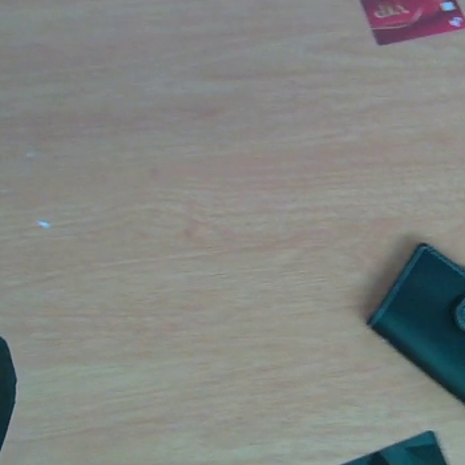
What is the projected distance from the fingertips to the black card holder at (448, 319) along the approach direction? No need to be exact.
0.20 meters
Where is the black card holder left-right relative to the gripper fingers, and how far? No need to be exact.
right: 0.13 meters
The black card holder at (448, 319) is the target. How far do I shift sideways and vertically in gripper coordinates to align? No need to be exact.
right: 0.13 meters, then down: 0.16 meters
